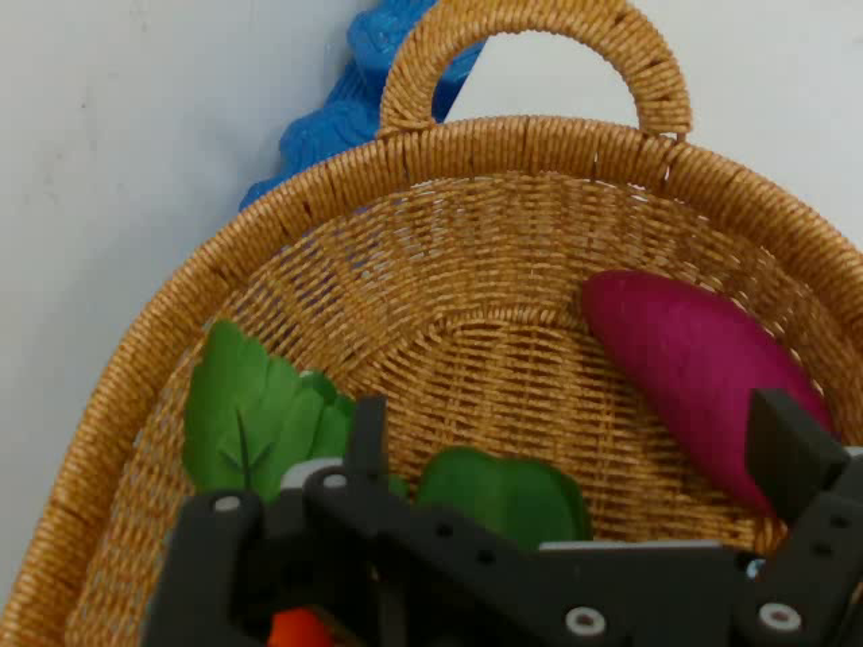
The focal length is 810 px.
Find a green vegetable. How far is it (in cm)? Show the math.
Position in the image: (506, 492)
Endpoints: (430, 462), (591, 528)
Apparent span = sqrt((591 - 430)^2 + (528 - 462)^2) = 174 px
Actual span: about 5.2 cm
Distance = focal length * actual span / apparent span = 810 * 5.2 / 174 = 24.2 cm
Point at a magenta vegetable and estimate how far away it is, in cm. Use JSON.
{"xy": [703, 367], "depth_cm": 26.2}
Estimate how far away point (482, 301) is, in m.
0.343
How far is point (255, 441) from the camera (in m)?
0.287
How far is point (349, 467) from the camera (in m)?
0.140
